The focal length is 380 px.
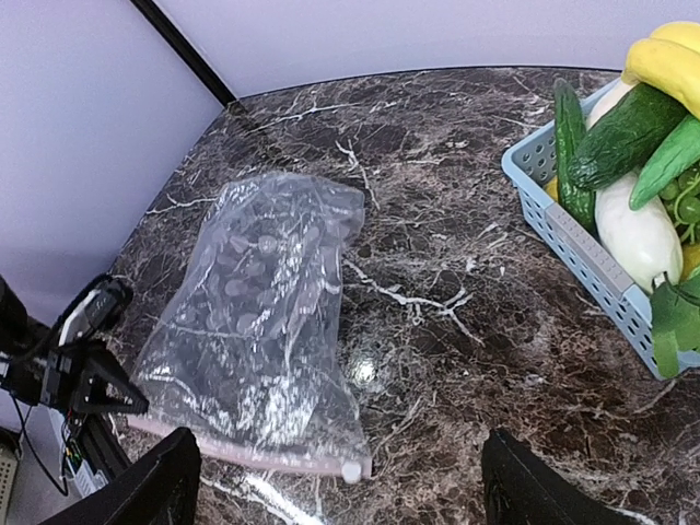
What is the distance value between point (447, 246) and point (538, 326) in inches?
4.66

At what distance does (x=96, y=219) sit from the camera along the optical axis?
2.322 feet

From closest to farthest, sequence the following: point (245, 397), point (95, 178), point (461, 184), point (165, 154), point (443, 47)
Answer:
point (245, 397) → point (461, 184) → point (443, 47) → point (95, 178) → point (165, 154)

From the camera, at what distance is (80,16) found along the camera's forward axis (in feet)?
1.83

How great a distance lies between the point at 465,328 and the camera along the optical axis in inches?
11.76

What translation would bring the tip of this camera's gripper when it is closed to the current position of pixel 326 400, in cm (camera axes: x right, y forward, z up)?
(-1.2, 22.3, -7.0)

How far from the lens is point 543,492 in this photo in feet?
0.20

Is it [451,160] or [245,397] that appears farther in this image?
[451,160]

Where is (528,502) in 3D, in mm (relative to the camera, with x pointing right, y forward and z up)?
(42, 65, -53)

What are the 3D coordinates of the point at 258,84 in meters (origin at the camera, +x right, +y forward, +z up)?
(-0.193, 0.811, 0.424)

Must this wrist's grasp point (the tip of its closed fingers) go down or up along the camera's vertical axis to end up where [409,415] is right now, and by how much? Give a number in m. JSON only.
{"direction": "down", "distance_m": 0.071}

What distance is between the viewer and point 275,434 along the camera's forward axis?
1.020 ft

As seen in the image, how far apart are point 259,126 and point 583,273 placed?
2.033 ft

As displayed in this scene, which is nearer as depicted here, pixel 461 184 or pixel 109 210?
pixel 461 184

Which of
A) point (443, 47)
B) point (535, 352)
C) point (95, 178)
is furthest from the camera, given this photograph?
point (95, 178)

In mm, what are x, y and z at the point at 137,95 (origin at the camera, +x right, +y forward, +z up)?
(-468, 721, 386)

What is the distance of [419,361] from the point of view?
11.94 inches

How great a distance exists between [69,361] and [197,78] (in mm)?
790

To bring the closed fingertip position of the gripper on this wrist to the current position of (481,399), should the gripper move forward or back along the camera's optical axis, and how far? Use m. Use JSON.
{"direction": "forward", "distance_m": 0.168}

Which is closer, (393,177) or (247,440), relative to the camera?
(247,440)

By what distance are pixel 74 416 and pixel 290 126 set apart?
632 millimetres

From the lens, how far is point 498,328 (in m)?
0.28

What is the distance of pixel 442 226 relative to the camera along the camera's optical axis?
0.36m

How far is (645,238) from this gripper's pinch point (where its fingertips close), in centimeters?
20.2

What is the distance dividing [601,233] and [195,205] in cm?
62.3

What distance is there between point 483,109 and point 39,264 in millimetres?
860

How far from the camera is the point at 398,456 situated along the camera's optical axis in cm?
26.7
